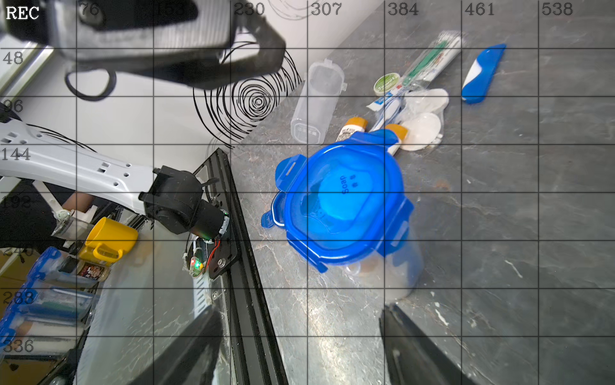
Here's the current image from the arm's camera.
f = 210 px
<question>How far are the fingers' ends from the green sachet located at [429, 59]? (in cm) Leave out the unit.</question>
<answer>40</answer>
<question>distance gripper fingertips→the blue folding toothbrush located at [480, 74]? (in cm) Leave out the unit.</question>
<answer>38</answer>
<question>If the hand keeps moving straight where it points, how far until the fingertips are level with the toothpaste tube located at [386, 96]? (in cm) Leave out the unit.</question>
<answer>32</answer>
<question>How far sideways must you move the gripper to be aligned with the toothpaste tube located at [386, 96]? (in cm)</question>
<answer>14 right</answer>
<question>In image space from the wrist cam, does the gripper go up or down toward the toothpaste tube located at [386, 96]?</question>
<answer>up</answer>
